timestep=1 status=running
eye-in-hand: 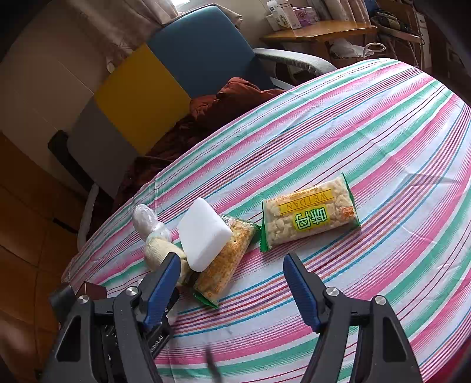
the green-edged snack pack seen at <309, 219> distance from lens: 16.4cm
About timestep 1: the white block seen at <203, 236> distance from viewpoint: 18.5cm
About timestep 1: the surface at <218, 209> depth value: 25.1cm
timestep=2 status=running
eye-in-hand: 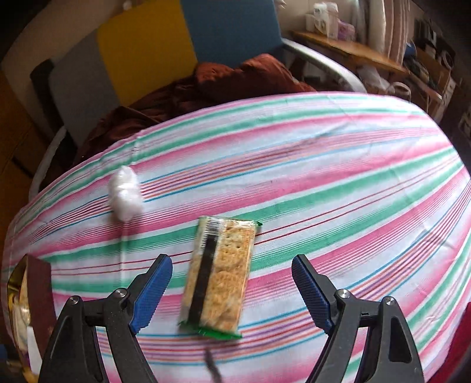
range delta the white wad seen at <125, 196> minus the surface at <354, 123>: -5.6cm
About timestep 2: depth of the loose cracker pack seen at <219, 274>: 13.4cm
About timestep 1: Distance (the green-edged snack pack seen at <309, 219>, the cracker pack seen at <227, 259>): 9.5cm
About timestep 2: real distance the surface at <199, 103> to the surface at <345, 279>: 51.5cm
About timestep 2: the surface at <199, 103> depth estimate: 44.6cm
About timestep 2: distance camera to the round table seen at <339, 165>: 18.4cm
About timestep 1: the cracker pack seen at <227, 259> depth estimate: 18.9cm
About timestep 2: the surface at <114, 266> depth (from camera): 16.2cm
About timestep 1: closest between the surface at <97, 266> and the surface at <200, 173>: The surface at <200, 173>
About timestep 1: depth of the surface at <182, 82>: 64.9cm
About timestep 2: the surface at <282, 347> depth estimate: 11.0cm
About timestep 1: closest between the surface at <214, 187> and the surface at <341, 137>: The surface at <341, 137>
